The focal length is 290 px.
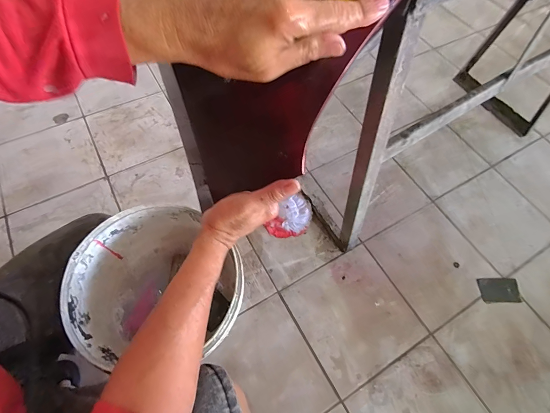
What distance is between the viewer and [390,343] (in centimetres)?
76.2

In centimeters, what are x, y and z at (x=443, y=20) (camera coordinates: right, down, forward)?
(80.7, -88.8, 141.0)

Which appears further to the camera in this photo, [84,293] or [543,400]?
[543,400]

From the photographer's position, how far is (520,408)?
710 millimetres

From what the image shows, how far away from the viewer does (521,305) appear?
0.82 metres

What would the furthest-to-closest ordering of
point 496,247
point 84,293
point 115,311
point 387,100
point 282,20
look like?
point 496,247, point 115,311, point 84,293, point 387,100, point 282,20

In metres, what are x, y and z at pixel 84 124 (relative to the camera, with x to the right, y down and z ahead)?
(-0.677, -0.291, 1.047)

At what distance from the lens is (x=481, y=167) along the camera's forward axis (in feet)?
3.45

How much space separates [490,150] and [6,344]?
1.43 meters

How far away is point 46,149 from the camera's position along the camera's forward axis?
3.223ft

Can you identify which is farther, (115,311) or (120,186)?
(120,186)

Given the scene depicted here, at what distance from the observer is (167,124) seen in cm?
105.8

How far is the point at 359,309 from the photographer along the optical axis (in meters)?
0.80

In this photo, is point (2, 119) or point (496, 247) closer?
point (496, 247)

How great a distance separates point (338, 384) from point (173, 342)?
22.45 inches

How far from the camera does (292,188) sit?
1.061ft

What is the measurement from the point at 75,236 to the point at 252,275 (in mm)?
435

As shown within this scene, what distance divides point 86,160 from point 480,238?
128.8 centimetres

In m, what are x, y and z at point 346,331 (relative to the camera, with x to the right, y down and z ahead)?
(0.189, 0.327, 0.773)

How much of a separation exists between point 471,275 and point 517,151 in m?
0.57

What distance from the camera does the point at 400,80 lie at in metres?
0.47

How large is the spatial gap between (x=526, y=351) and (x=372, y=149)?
70.1cm

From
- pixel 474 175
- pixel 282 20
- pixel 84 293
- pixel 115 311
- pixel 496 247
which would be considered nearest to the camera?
pixel 282 20
